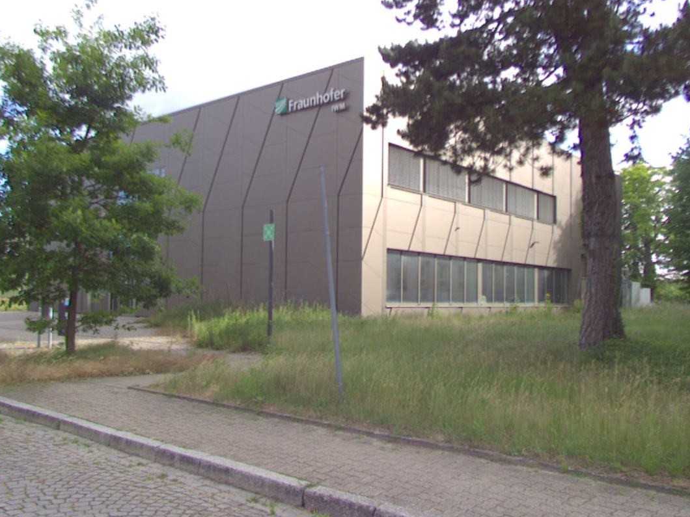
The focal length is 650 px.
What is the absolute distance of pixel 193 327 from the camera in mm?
20901

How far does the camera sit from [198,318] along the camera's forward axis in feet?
76.1

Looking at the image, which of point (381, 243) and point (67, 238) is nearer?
point (67, 238)

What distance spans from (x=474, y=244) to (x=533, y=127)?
2130cm

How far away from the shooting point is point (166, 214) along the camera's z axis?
12.6 meters

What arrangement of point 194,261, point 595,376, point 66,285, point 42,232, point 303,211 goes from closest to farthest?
point 595,376, point 42,232, point 66,285, point 303,211, point 194,261

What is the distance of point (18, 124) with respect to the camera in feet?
43.3

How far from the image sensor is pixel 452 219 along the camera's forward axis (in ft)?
94.8

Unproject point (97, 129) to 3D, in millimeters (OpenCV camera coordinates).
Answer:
(-5009, -2533, 13057)

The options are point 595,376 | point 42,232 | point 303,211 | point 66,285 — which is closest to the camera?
point 595,376

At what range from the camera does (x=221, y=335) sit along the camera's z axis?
17.7m

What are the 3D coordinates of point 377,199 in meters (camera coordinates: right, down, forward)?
(1.21, -2.17, 24.56)

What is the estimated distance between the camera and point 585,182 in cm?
1569

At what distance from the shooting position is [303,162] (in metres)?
25.9

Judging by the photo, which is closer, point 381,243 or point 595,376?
point 595,376

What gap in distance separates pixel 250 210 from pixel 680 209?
123ft

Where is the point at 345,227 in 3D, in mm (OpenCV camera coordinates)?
(-1, -1126, 24366)

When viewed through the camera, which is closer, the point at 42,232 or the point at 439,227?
the point at 42,232

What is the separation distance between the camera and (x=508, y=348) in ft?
49.6

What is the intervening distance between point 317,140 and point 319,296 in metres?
5.93

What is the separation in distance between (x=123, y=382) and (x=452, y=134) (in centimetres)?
720

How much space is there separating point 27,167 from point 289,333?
827cm

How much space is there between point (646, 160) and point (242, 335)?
1061cm
